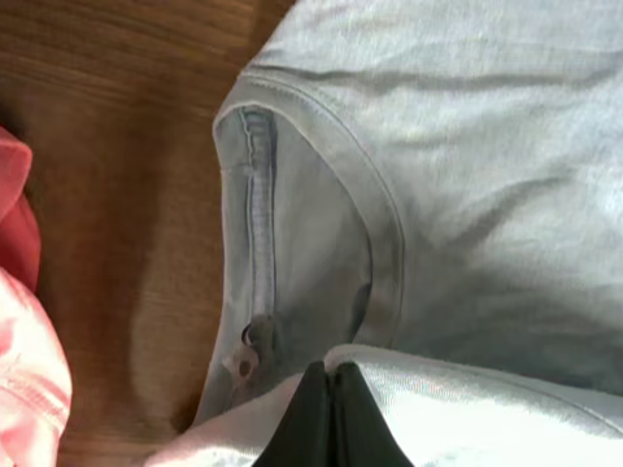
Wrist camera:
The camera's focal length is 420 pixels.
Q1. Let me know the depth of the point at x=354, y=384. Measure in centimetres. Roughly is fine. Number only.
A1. 8

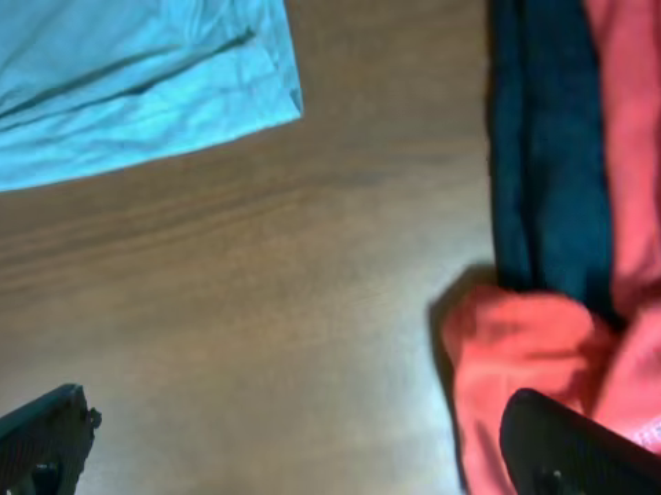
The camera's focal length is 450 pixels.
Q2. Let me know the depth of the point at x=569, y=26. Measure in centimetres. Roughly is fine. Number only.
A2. 27

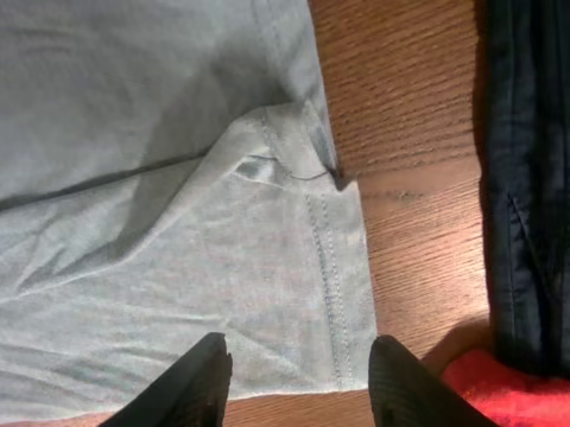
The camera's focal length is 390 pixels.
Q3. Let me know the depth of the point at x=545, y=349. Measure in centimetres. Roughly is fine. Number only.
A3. 17

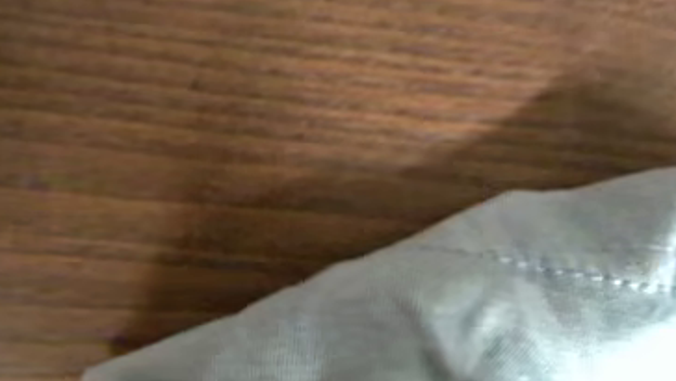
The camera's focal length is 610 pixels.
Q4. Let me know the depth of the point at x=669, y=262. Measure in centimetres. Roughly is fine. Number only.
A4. 11

